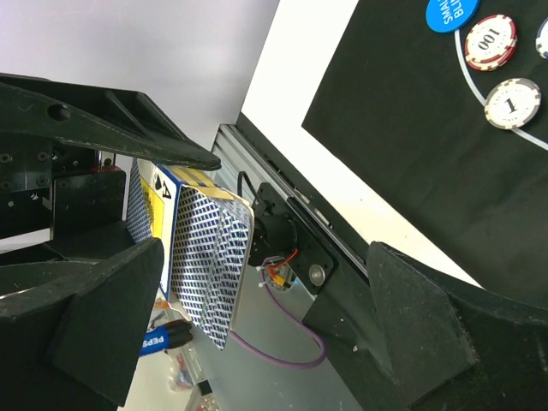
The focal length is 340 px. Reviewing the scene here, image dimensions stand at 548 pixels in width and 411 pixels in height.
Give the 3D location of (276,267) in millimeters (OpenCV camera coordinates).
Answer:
(6, 96, 515)

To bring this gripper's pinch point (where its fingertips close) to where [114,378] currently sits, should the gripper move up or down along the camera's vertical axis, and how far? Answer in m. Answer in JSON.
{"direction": "down", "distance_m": 0.035}

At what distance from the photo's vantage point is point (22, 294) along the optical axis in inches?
3.24

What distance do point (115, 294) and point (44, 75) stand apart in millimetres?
520

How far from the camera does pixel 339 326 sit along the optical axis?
45.5 cm

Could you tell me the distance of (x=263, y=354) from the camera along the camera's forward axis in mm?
368

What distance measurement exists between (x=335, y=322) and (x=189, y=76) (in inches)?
18.59

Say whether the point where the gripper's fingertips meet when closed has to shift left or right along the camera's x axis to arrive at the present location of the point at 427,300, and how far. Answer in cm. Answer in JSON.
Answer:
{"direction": "right", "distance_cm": 4.6}

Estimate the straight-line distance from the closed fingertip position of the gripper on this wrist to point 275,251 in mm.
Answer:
337

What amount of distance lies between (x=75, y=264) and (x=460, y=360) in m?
0.195

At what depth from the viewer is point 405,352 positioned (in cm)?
10.8

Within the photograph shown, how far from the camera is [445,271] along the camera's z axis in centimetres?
34.3

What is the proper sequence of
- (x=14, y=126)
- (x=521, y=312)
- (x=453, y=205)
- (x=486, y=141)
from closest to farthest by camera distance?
(x=521, y=312), (x=14, y=126), (x=486, y=141), (x=453, y=205)

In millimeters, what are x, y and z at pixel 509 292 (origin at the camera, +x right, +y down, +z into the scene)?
(212, 79, 298)

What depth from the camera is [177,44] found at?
0.550m

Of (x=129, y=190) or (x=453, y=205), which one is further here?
(x=453, y=205)

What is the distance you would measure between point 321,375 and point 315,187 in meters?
0.273

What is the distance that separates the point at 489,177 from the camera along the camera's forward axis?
0.309 meters

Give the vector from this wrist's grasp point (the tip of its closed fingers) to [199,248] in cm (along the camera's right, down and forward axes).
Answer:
(-3.1, 0.2, 0.8)

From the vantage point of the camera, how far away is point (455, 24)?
1.065 feet

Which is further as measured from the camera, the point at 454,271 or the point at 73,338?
the point at 454,271

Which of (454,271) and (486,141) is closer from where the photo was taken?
(486,141)

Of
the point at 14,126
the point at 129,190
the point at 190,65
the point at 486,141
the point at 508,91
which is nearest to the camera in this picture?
the point at 14,126

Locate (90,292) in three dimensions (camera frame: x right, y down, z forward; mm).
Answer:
(-48, 23, 88)

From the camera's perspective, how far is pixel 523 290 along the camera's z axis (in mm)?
290

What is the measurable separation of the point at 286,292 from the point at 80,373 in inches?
18.67

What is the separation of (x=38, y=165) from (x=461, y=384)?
8.23 inches
